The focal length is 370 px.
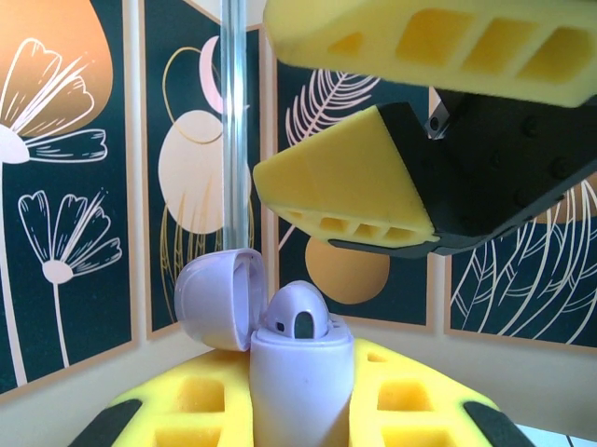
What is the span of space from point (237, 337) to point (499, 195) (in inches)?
3.88

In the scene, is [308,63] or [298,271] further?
[298,271]

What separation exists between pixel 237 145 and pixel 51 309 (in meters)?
0.478

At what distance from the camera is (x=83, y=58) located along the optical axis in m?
0.517

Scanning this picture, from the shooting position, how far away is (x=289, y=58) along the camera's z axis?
0.066 metres

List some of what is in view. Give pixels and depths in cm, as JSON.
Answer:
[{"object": "lavender charging case", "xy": [300, 386], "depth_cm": 6.4}]

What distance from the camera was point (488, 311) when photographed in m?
0.636

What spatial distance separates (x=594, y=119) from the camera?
8.9 centimetres

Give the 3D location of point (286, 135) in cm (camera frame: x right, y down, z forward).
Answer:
(-2.1, -19.1, 78.2)

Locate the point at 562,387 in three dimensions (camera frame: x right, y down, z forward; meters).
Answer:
(0.431, 0.263, 0.592)

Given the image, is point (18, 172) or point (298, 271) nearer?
point (18, 172)

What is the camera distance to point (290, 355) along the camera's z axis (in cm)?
6.5

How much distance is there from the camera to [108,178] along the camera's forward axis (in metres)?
0.559

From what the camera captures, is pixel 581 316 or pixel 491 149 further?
pixel 581 316

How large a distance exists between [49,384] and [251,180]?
51.5 cm

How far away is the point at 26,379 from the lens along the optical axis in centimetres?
45.8

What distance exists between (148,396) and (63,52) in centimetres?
57.9

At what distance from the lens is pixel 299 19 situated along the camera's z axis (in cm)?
6.5
